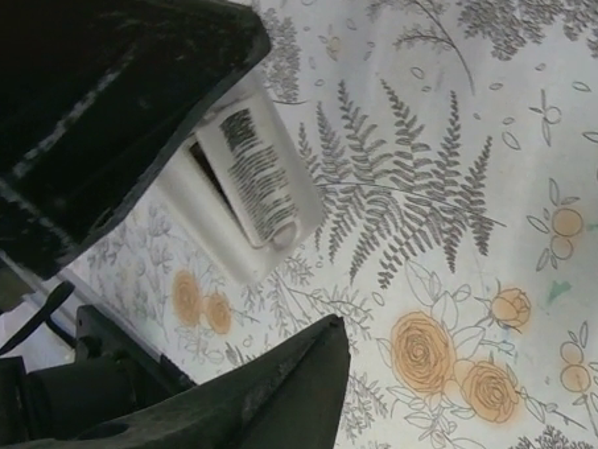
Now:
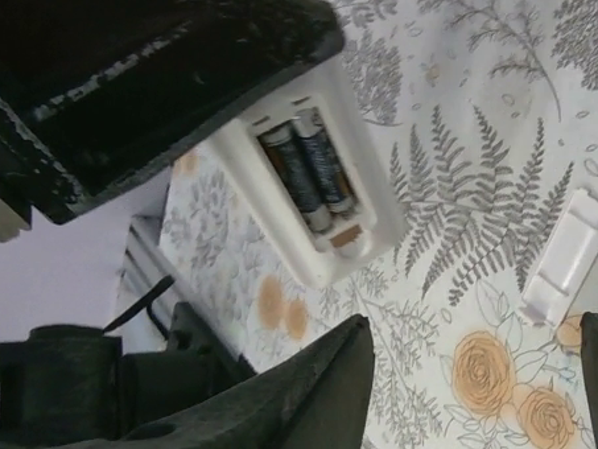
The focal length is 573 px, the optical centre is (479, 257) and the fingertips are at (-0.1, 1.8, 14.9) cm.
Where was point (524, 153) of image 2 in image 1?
[440, 129]
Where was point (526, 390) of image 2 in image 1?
[467, 365]
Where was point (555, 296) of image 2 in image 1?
[486, 272]
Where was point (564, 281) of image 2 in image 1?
[493, 257]
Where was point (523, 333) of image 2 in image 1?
[459, 311]
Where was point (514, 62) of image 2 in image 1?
[419, 33]
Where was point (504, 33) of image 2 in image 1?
[406, 1]
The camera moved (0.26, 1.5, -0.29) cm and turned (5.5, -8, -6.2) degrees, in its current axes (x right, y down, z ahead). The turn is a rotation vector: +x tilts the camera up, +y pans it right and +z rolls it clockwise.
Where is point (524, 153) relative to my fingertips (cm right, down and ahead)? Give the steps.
Match in image 1: (440, 129)
Lens distortion: small
Corrected for the turn = (440, 129) rotated by (-5.5, 8, 6.2) degrees = (531, 186)
Shift in y = 186 - 153 = 33 px
Pixels from centre = 186 - 257 = -71 px
Depth = (focal length * move down - pixels from centre * move ahead) / shift = (573 * 1.5 - (-71) * (-0.29)) / 33 = (859.5 - 20.59) / 33 = 838.91 / 33 = 25.4 cm
Right of the camera = (x - centre x) * depth / focal length = (524 - 479) * 25.4 / 573 = 2.0 cm
Down from the camera = (y - centre y) * depth / focal length = (153 - 257) * 25.4 / 573 = -4.6 cm
From the fingertips = (right, down, depth) - fingertips = (2.0, -4.6, 25.4) - (-0.1, 1.8, 14.9) = (2.1, -6.4, 10.5) cm
Would closing now pinch that exact spot? no
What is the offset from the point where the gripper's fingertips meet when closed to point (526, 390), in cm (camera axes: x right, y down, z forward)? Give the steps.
Match in image 1: (467, 365)
Lens distortion: small
Corrected for the turn = (467, 365) rotated by (-5.5, 8, 6.2) degrees = (533, 426)
Shift in y = 426 - 390 = 36 px
Pixels from centre = 426 - 257 = 169 px
Depth = (focal length * move down - pixels from centre * move ahead) / shift = (573 * 1.5 - 169 * (-0.29)) / 36 = (859.5 - (-49.01)) / 36 = 908.51 / 36 = 25.2 cm
Right of the camera = (x - centre x) * depth / focal length = (526 - 479) * 25.2 / 573 = 2.1 cm
Down from the camera = (y - centre y) * depth / focal length = (390 - 257) * 25.2 / 573 = 5.8 cm
From the fingertips = (right, down, depth) - fingertips = (2.1, 5.8, 25.2) - (-0.1, 1.8, 14.9) = (2.2, 4.0, 10.3) cm
Would closing now pinch that exact spot? no
